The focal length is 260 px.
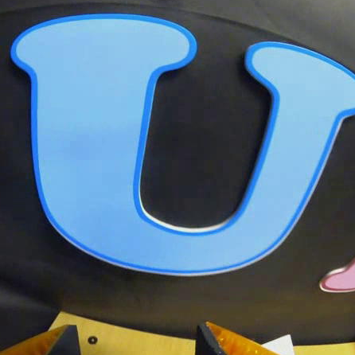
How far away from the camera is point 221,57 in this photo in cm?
20.4

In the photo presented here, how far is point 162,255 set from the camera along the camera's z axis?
290 mm

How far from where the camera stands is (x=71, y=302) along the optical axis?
389 millimetres

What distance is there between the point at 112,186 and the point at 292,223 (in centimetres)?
20.5

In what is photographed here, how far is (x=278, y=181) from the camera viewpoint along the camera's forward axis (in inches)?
9.88

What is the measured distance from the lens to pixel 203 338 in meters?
0.13

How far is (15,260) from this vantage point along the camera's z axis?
12.44 inches

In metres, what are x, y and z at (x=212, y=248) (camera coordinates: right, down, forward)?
(0.042, 0.093, 0.286)

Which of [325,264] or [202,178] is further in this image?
[325,264]

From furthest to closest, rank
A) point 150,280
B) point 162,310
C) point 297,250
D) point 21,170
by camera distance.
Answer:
point 162,310, point 150,280, point 297,250, point 21,170

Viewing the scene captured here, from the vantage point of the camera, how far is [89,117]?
0.23m

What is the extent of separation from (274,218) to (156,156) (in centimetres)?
15.0

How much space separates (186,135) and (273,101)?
0.09m

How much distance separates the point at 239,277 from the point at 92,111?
0.960ft

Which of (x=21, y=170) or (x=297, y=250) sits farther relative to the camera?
(x=297, y=250)

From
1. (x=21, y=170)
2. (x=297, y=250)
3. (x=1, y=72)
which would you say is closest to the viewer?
(x=1, y=72)

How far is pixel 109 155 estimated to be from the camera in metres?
0.24

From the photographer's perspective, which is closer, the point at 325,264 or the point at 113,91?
the point at 113,91

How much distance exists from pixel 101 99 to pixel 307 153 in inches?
8.11

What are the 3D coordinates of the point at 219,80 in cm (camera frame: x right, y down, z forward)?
(4.0, -10.0, 21.3)

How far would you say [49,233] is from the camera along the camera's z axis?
0.941 feet

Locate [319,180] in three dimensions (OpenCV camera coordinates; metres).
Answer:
(0.155, -0.004, 0.249)

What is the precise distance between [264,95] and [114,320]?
20.04 inches
